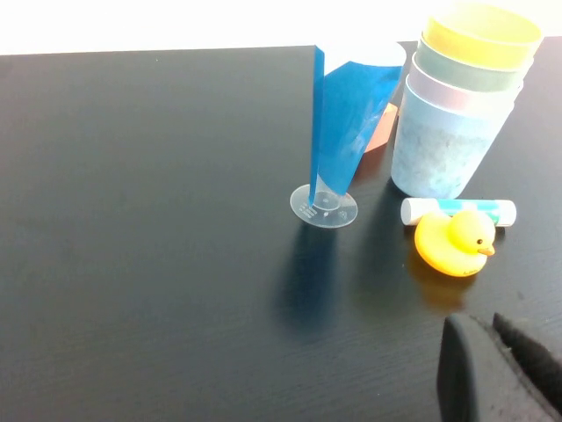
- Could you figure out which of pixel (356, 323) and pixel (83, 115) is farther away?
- Pixel (83, 115).
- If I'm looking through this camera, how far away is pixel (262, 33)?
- ~68.6 cm.
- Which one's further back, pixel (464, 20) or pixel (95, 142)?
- Pixel (95, 142).
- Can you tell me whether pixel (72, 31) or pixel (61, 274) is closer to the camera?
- Pixel (61, 274).
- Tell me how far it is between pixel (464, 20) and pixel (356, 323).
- ~23.3 cm.
